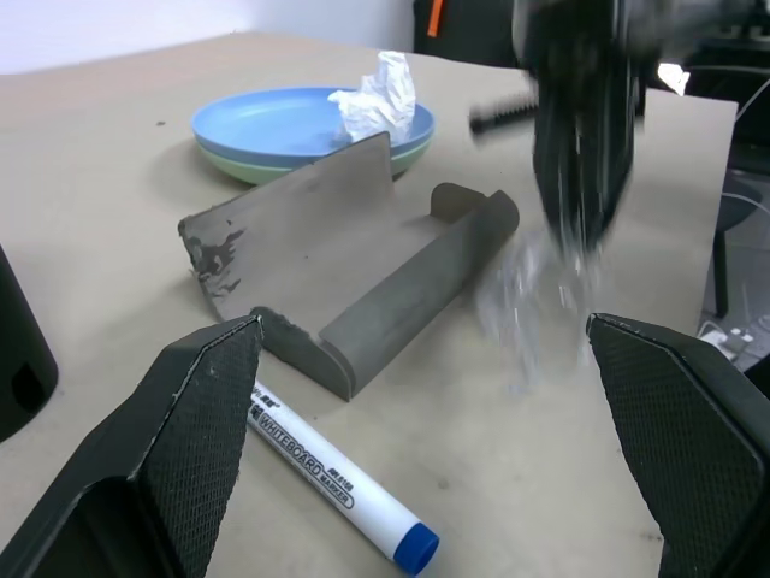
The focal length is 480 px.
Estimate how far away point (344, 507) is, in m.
0.14
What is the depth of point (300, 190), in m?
0.23
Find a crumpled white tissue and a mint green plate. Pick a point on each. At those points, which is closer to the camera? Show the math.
Crumpled white tissue: at (378, 99), depth ≈ 33.8 cm
Mint green plate: at (246, 166), depth ≈ 30.7 cm
Comparison: 30.7 < 33.8
Closer to the camera: mint green plate
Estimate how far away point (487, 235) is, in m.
0.24
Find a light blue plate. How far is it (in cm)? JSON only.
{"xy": [276, 123], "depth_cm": 40.1}
